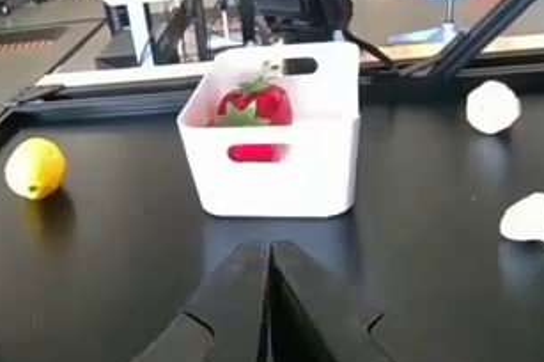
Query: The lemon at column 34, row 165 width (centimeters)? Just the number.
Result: 5.1
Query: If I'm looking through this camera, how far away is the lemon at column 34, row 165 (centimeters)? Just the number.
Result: 51.2
